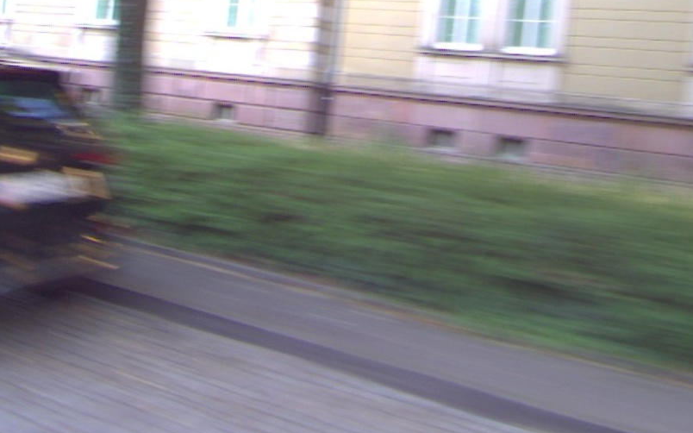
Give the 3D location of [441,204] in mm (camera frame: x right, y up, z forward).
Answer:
(670, 80, 5902)

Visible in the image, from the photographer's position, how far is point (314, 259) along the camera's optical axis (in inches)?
254

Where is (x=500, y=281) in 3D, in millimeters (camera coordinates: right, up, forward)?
(1020, -411, 5611)

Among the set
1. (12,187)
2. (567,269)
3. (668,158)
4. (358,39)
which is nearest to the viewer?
(12,187)

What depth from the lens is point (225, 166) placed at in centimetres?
677

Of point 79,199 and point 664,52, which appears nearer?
point 79,199

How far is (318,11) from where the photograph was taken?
68.4 feet

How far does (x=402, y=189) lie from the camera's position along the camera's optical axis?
6536mm

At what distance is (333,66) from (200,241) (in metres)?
14.9

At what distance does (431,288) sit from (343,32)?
16.1 metres

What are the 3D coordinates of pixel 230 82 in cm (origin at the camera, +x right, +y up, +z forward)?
(-303, 340, 2233)

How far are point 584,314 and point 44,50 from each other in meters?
24.3

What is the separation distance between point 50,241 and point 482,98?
15.2 metres

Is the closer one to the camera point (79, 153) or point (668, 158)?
point (79, 153)

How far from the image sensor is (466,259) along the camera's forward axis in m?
5.95

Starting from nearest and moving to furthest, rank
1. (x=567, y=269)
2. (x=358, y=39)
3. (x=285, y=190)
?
(x=567, y=269), (x=285, y=190), (x=358, y=39)

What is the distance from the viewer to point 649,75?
675 inches

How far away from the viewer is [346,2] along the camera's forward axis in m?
21.1

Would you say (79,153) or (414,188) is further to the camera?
(414,188)

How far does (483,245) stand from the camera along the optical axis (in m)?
5.63

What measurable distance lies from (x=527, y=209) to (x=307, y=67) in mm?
15649

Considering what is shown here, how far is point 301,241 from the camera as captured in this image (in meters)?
6.64

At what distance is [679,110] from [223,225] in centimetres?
1284
